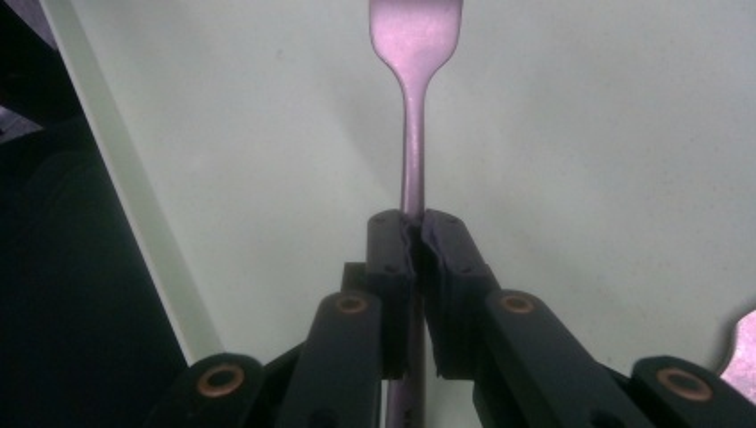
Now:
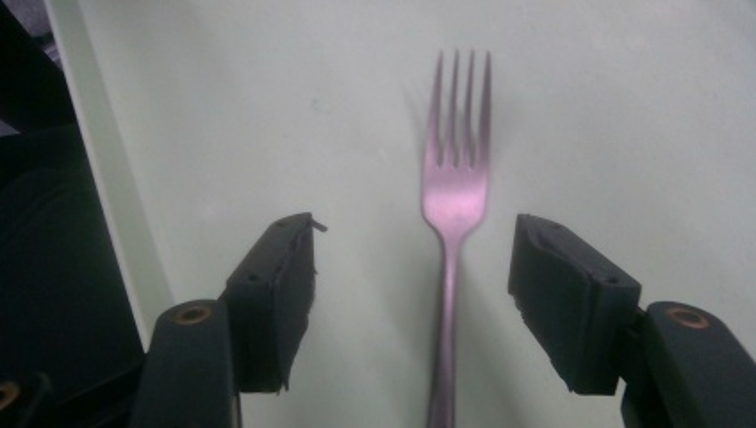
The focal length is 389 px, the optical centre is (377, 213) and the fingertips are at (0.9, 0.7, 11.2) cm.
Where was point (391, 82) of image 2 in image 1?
[346, 22]
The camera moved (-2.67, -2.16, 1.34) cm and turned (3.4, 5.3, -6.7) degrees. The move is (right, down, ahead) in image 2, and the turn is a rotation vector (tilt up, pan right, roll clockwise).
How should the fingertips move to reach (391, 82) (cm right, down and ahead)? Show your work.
Same point in image 1: (346, 22)
Lens distortion: small
Corrected for the turn = (346, 22) rotated by (-3.4, -5.3, 6.7) degrees = (332, 44)
Disparity in x = 332 - 391 = -59 px
Pixels from centre = 332 - 377 = -45 px
Depth = (focal length × move right - pixels from centre × move ahead) / disparity = (389 × (-2.67) - (-45) × 1.34) / (-59) = (-1038.63 - (-60.3)) / (-59) = -978.33 / (-59) = 16.6 cm
Right of the camera = (x - centre x) × depth / focal length = (391 - 377) × 16.6 / 389 = 0.6 cm
Down from the camera = (y - centre y) × depth / focal length = (82 - 213) × 16.6 / 389 = -5.6 cm
Offset = (right, down, depth) - fingertips = (0.6, -5.6, 16.6) - (0.9, 0.7, 11.2) = (-0.3, -6.3, 5.4) cm
Between the fingers? no
